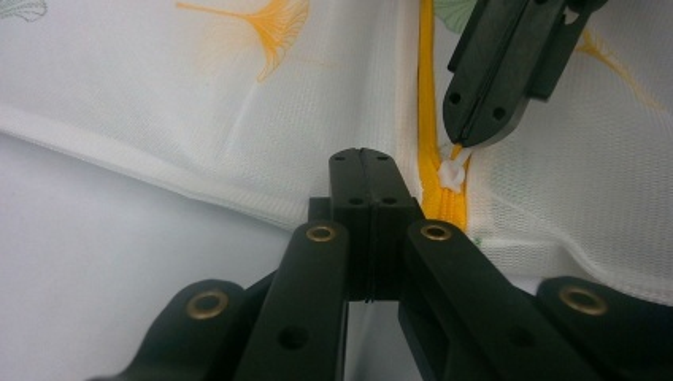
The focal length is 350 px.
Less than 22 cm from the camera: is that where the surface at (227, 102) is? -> Yes.
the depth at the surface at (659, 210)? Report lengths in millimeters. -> Maybe 94 mm.
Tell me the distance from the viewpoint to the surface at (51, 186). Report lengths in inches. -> Depth: 4.4 in.
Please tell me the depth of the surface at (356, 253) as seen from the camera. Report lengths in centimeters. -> Maybe 7.4 cm.
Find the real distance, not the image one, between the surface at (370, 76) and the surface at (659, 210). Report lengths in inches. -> 3.7 in
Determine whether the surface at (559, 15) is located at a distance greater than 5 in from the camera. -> No.
